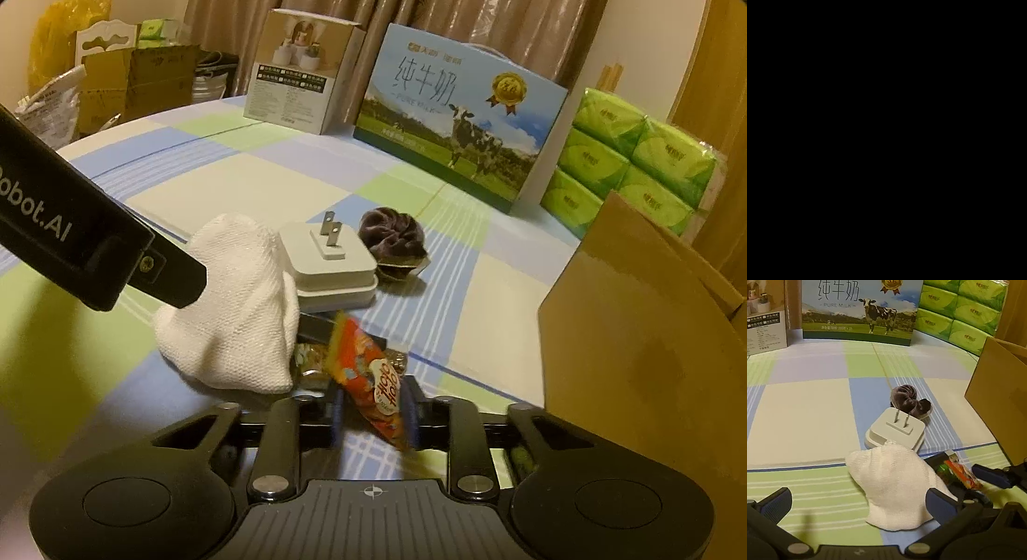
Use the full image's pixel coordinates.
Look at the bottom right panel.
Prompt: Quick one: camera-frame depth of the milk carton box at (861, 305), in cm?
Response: 39.2 centimeters.

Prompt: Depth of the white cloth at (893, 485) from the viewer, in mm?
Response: 171 millimeters.

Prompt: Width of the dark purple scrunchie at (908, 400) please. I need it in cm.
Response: 5.8 centimeters.

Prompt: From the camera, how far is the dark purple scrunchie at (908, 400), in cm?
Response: 25.7 centimeters.

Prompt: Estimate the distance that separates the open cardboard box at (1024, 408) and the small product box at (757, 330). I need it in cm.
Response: 49.8 centimeters.

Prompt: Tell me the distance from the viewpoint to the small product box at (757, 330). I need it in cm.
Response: 35.0 centimeters.

